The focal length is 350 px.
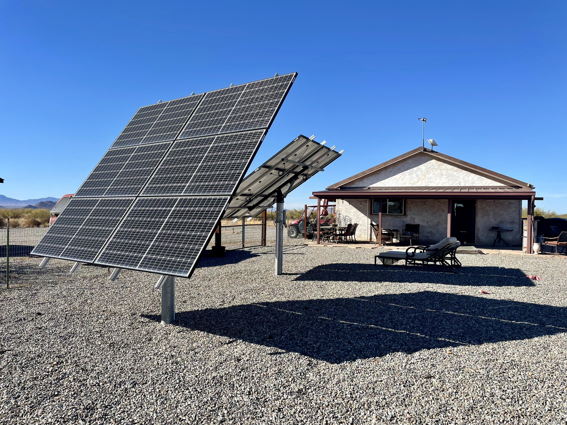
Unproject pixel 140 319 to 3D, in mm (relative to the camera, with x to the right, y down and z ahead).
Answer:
(-2473, 1849, 6043)

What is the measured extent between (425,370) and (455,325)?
2.00m

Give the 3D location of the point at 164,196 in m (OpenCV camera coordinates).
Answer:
(-1.83, -0.25, 5.38)

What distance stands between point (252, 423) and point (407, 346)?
2.69 meters

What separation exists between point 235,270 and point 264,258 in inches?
96.1

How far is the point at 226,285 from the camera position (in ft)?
28.6

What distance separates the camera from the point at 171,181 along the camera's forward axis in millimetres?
5562

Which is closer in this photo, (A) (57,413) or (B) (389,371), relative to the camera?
(A) (57,413)

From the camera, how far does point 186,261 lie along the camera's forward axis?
425 centimetres

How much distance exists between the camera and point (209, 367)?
14.1ft

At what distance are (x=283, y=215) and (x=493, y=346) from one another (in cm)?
560

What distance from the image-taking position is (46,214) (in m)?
38.3

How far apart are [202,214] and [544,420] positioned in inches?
167

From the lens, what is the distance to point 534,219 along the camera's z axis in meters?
16.5

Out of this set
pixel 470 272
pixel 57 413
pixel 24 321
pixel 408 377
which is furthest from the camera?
pixel 470 272

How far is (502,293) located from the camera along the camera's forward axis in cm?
814

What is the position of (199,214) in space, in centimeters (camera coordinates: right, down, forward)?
(-113, 3, 471)

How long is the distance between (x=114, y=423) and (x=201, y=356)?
148cm

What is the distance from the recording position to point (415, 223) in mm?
19609

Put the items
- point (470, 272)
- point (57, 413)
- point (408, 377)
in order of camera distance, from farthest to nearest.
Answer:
point (470, 272) > point (408, 377) > point (57, 413)

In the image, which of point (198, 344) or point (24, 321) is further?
point (24, 321)

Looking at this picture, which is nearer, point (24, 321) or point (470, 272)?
point (24, 321)

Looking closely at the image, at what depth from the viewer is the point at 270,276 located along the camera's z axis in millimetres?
9812
